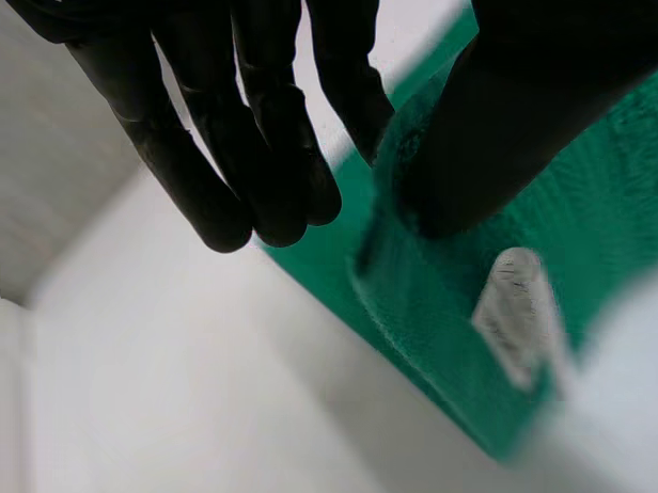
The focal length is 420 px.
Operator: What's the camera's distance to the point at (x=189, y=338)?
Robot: Somewhere near 40.9 cm.
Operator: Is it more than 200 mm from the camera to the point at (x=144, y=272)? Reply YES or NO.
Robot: YES.
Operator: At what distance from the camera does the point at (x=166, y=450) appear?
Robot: The camera is 34.6 cm from the point at (x=166, y=450).
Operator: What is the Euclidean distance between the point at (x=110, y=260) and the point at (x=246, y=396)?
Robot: Close to 36.1 cm.
